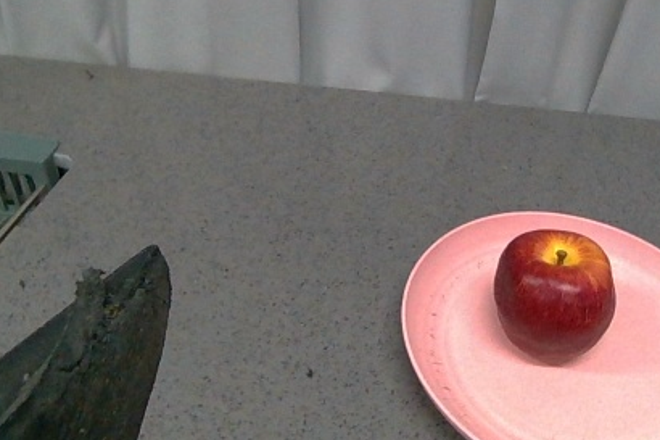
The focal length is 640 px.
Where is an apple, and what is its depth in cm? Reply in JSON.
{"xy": [554, 292], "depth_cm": 39.0}
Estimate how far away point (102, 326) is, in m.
0.078
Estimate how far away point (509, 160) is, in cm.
64.3
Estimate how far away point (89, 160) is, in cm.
61.4
